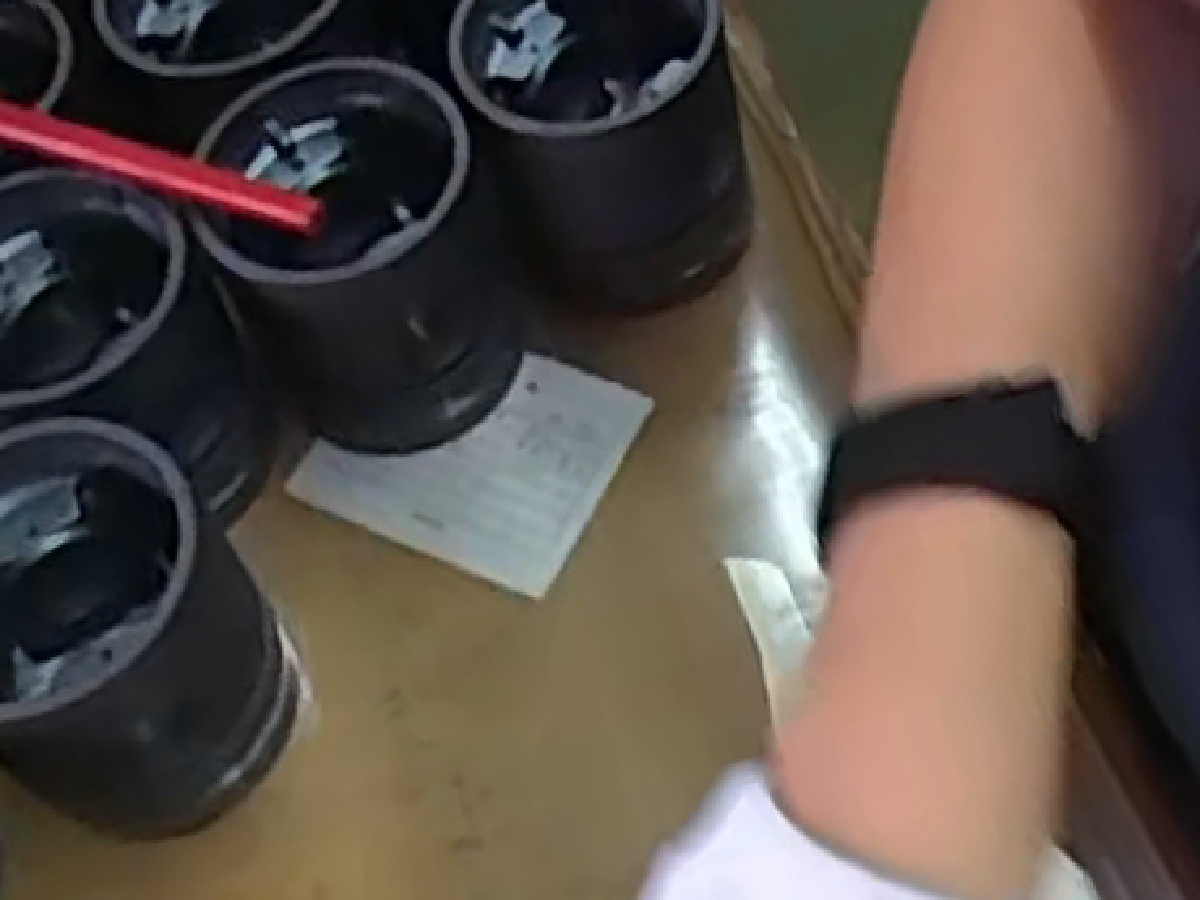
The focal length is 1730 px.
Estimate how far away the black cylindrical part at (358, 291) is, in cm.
59.0
